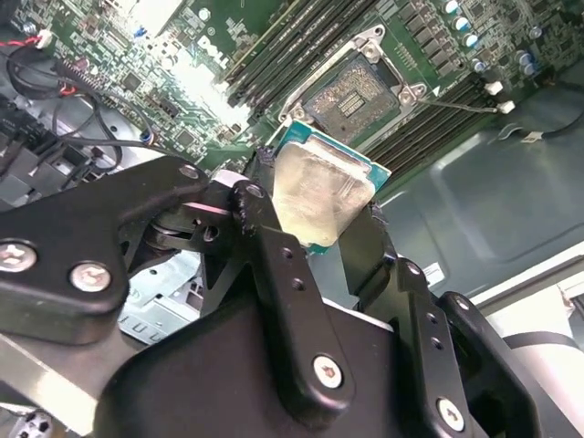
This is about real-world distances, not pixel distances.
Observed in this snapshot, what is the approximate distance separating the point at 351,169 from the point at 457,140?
207 mm

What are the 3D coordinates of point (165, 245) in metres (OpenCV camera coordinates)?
(-0.034, 0.008, 0.100)

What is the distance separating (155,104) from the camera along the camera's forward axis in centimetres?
29.2

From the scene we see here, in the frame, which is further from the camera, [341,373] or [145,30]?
[145,30]

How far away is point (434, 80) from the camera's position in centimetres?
27.7

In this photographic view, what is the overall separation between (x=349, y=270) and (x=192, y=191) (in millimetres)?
71

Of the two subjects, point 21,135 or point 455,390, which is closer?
point 455,390

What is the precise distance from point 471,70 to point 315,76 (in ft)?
0.39

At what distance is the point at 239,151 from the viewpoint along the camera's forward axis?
315 mm

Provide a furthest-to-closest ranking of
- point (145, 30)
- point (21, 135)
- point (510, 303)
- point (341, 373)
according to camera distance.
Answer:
1. point (145, 30)
2. point (21, 135)
3. point (510, 303)
4. point (341, 373)

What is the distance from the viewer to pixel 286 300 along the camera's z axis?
2.86 inches

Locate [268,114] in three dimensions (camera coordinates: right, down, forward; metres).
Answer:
(-0.018, -0.084, 0.295)

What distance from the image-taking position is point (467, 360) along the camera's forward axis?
0.10 metres

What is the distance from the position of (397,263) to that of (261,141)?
0.699ft

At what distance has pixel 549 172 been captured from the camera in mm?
234

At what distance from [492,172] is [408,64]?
103 millimetres

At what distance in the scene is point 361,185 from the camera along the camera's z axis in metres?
0.14

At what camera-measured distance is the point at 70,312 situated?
0.181 ft

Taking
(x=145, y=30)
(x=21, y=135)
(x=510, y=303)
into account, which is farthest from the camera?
(x=145, y=30)

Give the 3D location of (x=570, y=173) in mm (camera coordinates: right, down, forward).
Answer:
(174, -27, 222)

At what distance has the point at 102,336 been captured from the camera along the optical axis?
0.06 meters

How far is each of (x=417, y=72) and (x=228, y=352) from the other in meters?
0.27

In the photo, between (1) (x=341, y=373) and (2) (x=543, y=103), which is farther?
(2) (x=543, y=103)
